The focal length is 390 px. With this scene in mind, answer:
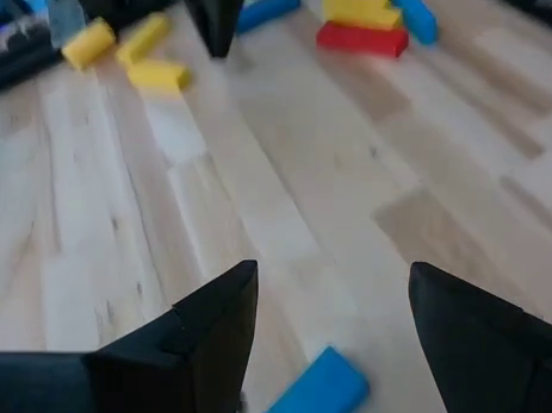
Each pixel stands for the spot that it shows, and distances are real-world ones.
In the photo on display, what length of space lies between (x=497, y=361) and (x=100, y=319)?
11.76 inches

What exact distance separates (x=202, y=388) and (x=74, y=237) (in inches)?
13.28

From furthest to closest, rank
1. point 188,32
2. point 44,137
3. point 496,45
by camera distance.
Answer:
point 188,32 → point 44,137 → point 496,45

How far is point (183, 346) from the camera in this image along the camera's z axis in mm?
60

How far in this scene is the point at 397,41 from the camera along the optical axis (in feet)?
1.181

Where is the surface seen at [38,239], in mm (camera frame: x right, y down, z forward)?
(-219, 31, 367)

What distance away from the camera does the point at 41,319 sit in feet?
1.036

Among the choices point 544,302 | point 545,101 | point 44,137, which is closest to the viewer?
point 544,302

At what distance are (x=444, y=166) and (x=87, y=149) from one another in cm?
35.7

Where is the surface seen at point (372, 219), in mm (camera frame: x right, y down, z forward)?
(71, 10, 279)

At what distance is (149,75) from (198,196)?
7.48 inches

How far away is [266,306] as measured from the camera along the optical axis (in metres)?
0.267

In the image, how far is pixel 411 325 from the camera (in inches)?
9.14

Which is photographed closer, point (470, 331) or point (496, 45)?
point (470, 331)

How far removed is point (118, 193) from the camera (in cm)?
37.1

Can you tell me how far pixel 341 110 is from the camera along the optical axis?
1.147 feet

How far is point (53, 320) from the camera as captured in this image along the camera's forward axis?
12.27 inches

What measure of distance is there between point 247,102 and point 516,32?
0.857 ft

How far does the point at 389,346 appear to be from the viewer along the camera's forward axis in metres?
0.229

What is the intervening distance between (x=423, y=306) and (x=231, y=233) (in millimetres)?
229

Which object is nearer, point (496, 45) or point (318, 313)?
point (318, 313)

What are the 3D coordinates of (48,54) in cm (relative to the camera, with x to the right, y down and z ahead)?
(-30.5, -20.5, 53.4)

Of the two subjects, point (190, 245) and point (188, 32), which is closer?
point (190, 245)
